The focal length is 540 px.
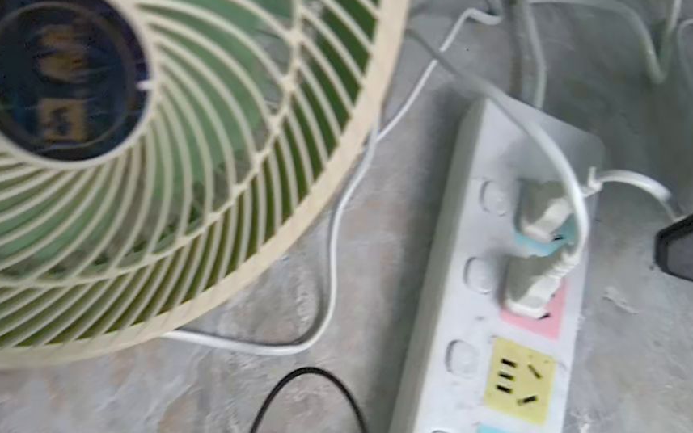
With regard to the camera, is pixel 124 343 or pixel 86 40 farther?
pixel 124 343

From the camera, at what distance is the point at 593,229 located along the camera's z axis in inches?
13.21

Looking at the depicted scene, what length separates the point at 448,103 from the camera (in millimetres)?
338

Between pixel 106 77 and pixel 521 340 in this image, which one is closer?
pixel 106 77

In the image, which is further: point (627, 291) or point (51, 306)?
point (627, 291)

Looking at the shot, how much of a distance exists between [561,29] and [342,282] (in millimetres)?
221

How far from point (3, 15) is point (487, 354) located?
0.724 ft

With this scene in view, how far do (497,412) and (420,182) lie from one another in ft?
0.412

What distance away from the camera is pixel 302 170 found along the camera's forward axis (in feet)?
0.716

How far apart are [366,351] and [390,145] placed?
111mm

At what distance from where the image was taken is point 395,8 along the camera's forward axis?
20.3 centimetres

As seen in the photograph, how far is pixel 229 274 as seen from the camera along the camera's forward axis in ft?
0.744

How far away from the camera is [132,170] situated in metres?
0.171

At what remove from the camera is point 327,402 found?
10.11 inches

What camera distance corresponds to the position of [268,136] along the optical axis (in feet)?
0.667

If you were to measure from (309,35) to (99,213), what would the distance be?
0.087m

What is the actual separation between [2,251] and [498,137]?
23.7cm

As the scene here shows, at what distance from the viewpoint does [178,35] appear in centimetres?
16.2

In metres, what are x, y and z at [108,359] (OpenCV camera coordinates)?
(-0.110, 0.062, 0.238)

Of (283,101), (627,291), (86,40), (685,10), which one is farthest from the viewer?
(685,10)

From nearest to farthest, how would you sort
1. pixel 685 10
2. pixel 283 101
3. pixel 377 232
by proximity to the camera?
1. pixel 283 101
2. pixel 377 232
3. pixel 685 10

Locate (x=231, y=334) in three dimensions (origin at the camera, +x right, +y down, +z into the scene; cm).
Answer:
(-5.6, 5.5, 25.7)

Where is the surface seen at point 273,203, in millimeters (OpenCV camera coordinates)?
(-29, -3, 219)
